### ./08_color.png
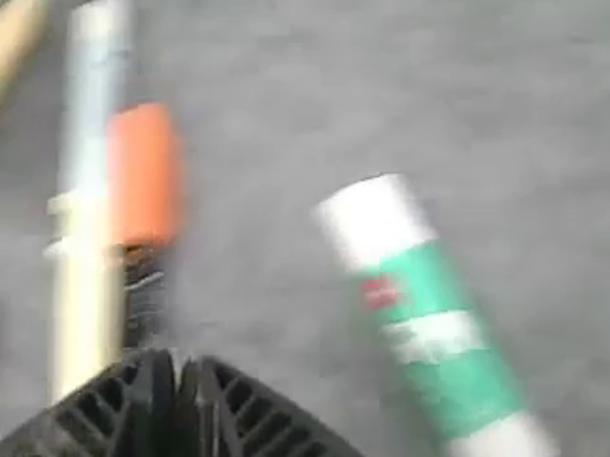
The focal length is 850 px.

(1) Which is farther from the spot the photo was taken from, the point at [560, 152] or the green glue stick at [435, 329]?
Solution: the point at [560, 152]
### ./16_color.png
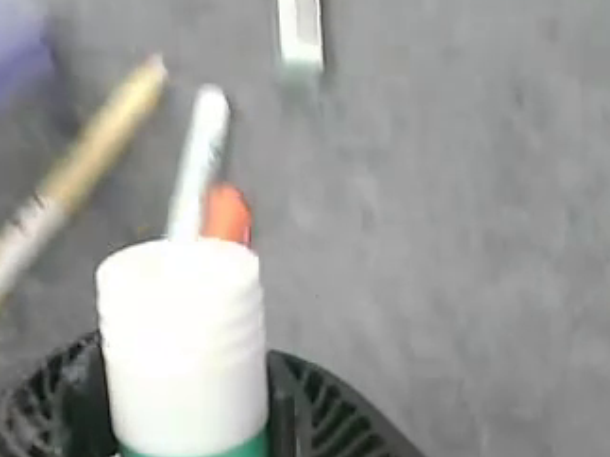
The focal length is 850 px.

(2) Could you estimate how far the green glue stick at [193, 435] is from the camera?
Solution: about 11.2 cm
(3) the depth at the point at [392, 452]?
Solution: about 10.4 cm
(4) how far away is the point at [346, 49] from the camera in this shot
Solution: about 34.5 cm
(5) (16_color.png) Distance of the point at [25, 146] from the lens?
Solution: about 30.0 cm
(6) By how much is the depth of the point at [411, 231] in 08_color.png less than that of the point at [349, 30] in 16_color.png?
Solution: 11.7 cm
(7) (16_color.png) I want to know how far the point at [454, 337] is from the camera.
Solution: about 30.5 cm
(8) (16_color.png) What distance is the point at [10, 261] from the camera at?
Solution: about 27.9 cm
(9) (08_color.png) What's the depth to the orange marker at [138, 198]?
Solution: about 23.1 cm
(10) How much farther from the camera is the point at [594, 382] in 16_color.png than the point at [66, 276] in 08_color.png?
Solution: 8.2 cm
